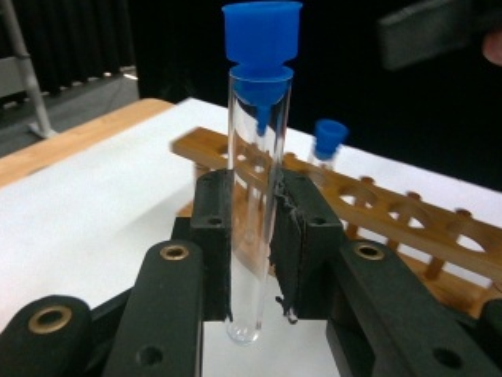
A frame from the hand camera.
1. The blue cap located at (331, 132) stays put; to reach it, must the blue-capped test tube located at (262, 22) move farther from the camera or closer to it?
Farther
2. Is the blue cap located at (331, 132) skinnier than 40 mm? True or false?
True
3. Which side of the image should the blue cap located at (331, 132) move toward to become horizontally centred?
Left
